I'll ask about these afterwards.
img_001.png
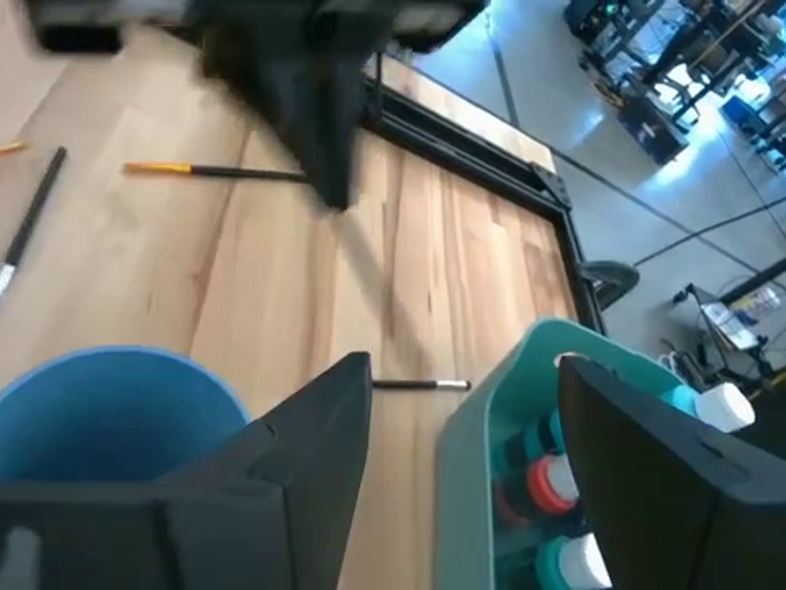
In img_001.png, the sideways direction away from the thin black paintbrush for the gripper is right.
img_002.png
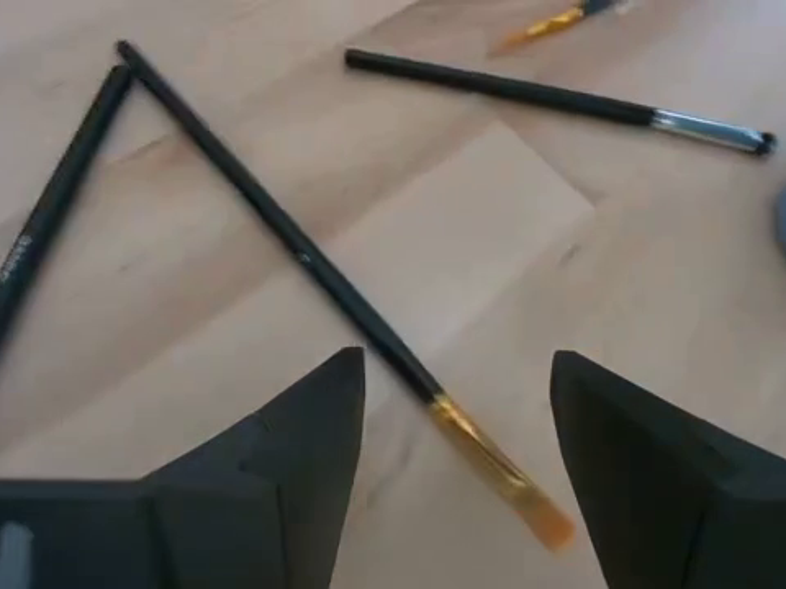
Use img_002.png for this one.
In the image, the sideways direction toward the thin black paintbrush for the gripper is right.
